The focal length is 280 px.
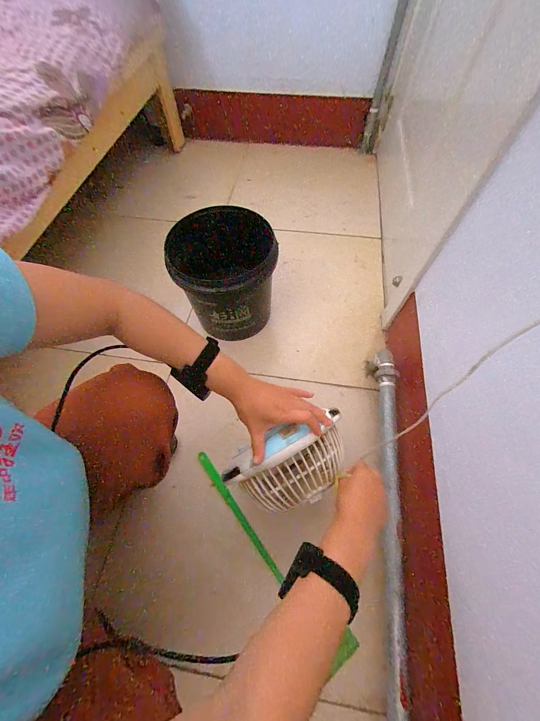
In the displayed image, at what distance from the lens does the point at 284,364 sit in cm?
81.9

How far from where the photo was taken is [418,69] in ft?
3.180

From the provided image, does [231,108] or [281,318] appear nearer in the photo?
[281,318]

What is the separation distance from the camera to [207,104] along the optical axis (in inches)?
53.19

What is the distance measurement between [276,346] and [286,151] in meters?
1.089

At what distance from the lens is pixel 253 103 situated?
1.310m

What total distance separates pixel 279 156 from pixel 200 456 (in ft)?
4.541

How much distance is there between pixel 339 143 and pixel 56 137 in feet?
3.900

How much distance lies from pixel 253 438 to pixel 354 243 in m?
0.924

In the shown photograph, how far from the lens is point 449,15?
0.814 m

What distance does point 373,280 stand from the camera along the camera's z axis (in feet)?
3.218

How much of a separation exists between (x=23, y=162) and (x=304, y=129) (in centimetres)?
121.7

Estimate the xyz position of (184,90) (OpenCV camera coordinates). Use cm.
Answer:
(-39.1, -123.7, 127.3)

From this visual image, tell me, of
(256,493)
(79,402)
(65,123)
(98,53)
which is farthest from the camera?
(98,53)

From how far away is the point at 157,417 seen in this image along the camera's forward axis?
466 millimetres

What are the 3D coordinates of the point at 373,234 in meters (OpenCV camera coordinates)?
(0.396, -0.482, 1.059)

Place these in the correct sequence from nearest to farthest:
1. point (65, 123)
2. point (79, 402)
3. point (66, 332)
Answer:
point (66, 332)
point (79, 402)
point (65, 123)

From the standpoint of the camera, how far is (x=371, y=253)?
1044mm

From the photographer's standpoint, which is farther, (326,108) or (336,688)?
(326,108)

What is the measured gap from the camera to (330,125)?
50.78 inches

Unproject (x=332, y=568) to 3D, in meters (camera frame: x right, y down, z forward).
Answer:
(0.068, 0.228, 0.304)

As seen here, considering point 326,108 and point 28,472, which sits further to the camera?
point 326,108

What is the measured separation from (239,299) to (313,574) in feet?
1.858
